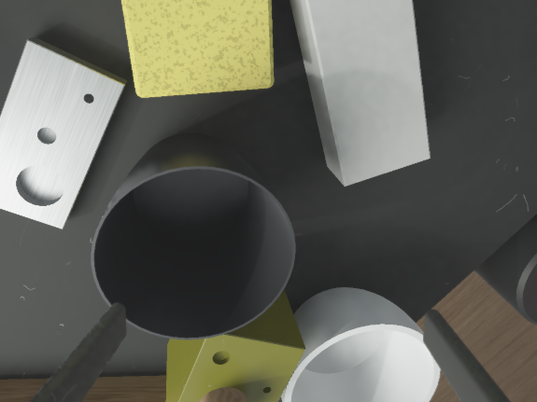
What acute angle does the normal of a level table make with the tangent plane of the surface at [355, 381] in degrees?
21°

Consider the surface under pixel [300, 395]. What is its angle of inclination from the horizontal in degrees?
78°

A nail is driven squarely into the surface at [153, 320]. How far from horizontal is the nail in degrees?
3°

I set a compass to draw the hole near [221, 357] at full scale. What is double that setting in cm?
0.9 centimeters

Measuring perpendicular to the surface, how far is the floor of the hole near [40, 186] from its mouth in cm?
0.6 centimeters

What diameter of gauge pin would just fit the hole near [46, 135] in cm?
0.9 centimeters

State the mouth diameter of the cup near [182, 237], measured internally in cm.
8.6 centimeters

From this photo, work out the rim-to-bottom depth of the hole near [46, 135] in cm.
0.5 centimeters

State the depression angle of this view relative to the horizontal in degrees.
62°

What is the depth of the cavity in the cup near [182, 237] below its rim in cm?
7.6 centimeters

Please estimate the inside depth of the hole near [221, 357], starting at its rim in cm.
0.3 centimeters

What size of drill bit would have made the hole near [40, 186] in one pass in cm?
2.4 centimeters

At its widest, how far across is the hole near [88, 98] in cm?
0.5 centimeters

